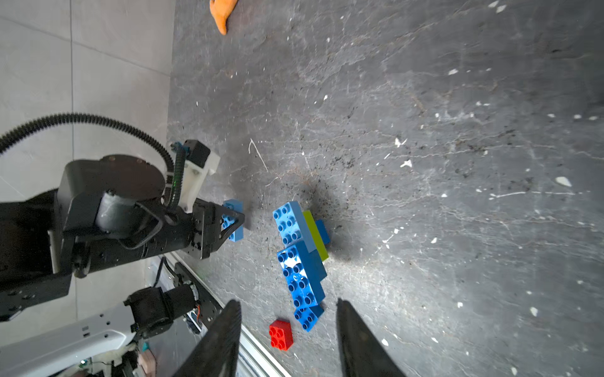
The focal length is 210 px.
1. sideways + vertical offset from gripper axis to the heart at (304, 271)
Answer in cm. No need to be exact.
Right: 1 centimetre; down: 9 centimetres.
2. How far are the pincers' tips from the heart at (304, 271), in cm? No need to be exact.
Around 14 centimetres.
